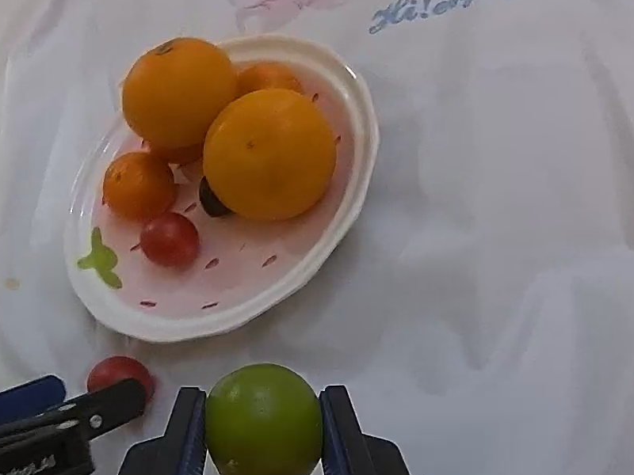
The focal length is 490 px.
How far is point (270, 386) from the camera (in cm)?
11.2
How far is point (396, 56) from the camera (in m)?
0.243
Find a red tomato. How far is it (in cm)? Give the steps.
Position in the image: (169, 239)
Edge pixels: (165, 266), (174, 212)
Apparent size = sqrt((174 - 165)^2 + (266 - 212)^2) = 55 px
True size: about 3.0 cm
Depth = focal length * true size / apparent size = 490 * 3.0 / 55 = 26.7 cm
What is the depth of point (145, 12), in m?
0.374
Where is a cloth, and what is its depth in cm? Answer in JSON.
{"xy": [628, 28], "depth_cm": 17.6}
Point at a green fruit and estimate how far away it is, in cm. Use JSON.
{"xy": [262, 410], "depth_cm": 10.8}
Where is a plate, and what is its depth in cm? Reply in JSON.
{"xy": [249, 267], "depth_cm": 25.2}
